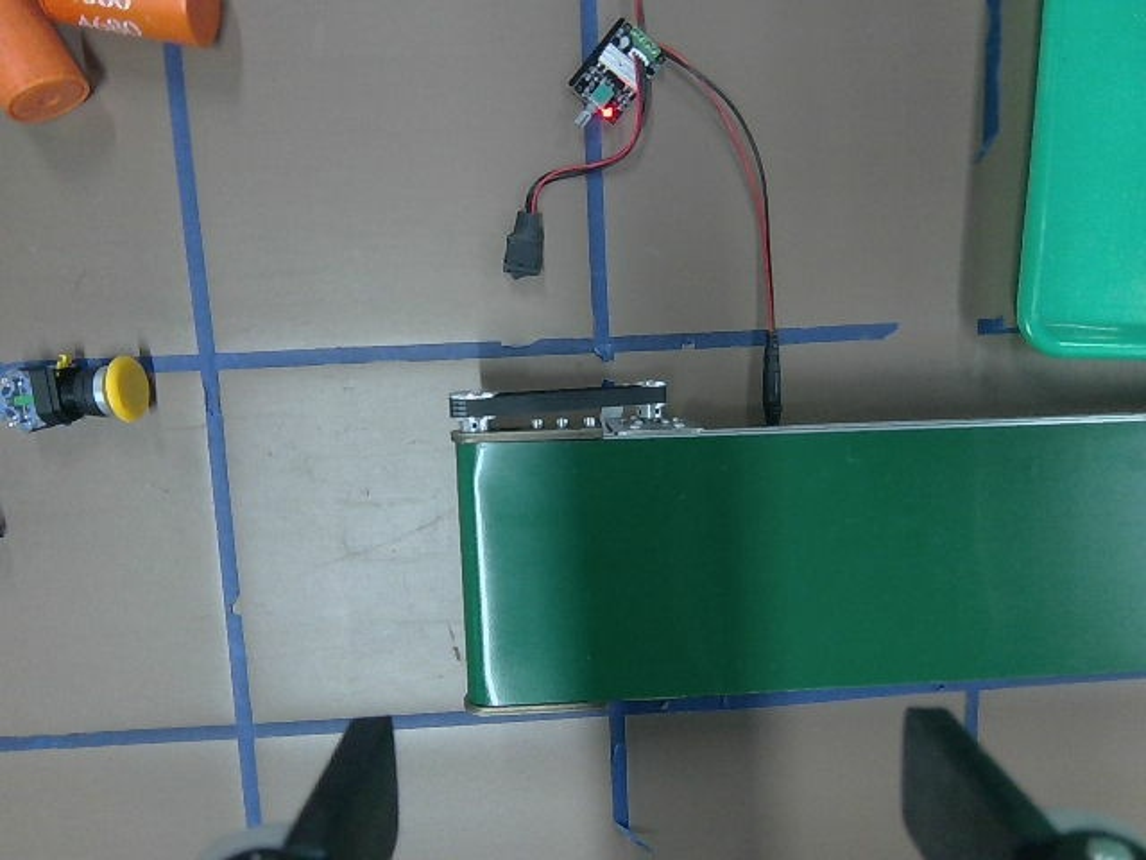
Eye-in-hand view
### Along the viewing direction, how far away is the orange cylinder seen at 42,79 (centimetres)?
44.8 centimetres.

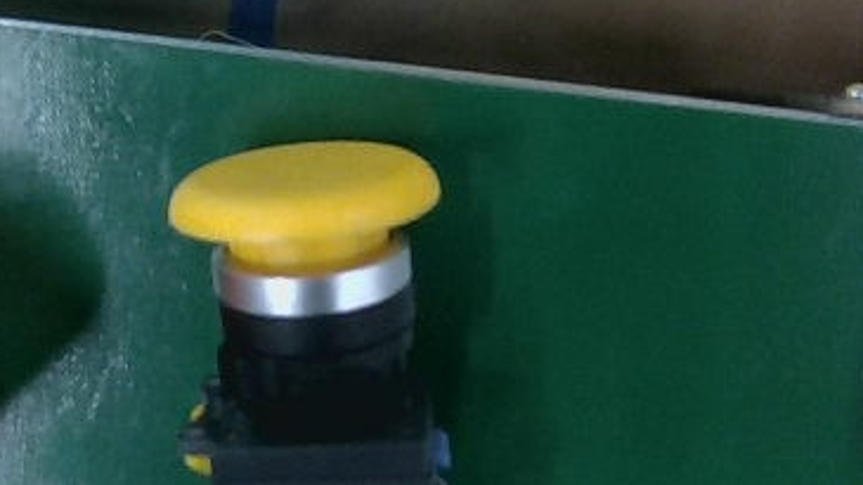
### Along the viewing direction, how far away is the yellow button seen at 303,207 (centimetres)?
15.1 centimetres.

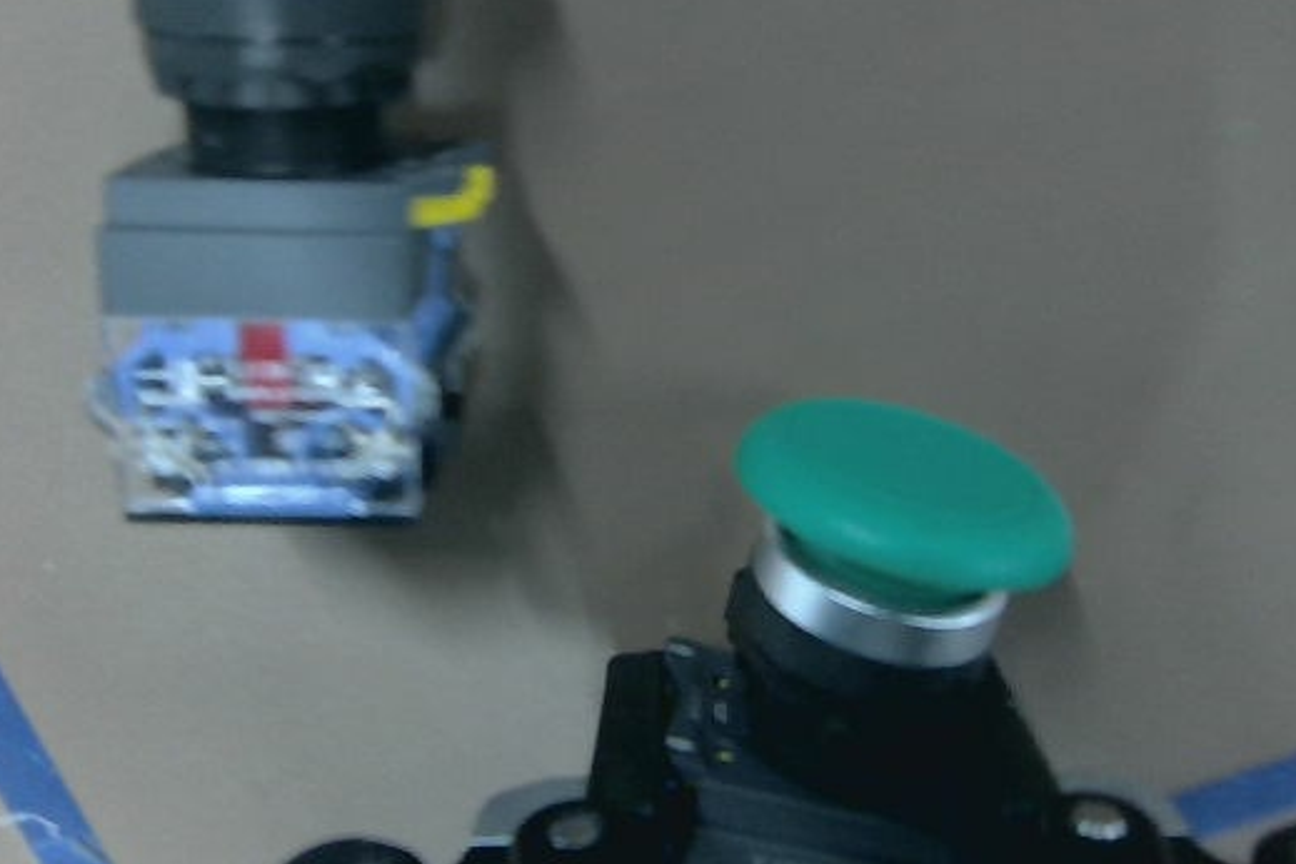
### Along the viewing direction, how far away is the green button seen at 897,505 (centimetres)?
12.2 centimetres.

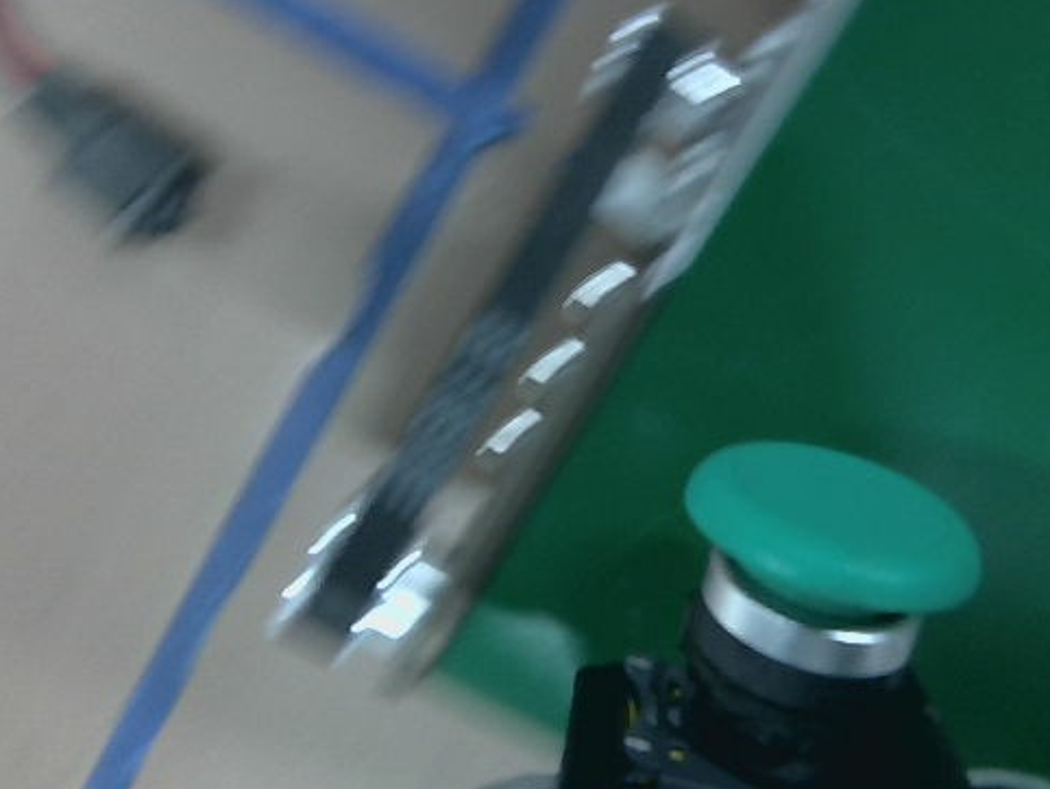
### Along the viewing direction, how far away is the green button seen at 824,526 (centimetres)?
12.8 centimetres.

